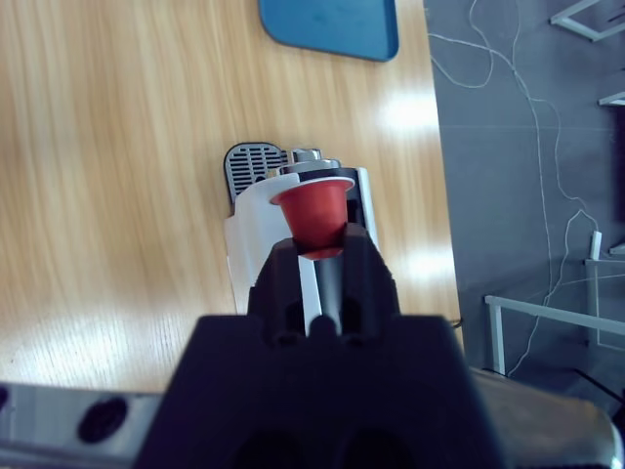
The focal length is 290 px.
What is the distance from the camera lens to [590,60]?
89.28 inches

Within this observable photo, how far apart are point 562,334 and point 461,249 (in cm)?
133.5

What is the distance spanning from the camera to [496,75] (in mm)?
1753

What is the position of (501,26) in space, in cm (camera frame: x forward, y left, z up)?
(176.4, -112.4, 138.0)

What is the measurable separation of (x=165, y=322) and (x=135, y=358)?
0.166 feet

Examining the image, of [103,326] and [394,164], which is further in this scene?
[394,164]

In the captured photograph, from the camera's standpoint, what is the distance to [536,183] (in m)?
1.958

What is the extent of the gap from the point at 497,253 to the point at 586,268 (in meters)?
1.163

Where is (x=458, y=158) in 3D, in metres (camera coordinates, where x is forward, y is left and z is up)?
(1.625, -0.772, 0.504)

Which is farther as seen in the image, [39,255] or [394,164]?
[394,164]

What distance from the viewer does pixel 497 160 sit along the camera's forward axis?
177.1cm

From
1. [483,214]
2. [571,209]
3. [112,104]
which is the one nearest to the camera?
[112,104]

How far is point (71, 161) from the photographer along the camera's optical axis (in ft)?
1.018

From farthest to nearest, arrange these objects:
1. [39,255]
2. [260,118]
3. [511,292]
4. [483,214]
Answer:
[511,292] → [483,214] → [260,118] → [39,255]

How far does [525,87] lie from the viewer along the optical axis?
1881 millimetres

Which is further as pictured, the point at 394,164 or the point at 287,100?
the point at 394,164

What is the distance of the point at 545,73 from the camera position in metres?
1.981

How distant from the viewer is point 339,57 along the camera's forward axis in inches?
17.57

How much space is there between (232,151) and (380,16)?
353 millimetres

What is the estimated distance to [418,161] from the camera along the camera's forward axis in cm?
52.1

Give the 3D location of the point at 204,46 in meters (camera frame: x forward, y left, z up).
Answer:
(0.364, 0.147, 0.256)

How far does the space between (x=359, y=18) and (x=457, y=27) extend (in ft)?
5.246

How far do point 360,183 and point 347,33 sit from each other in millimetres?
360
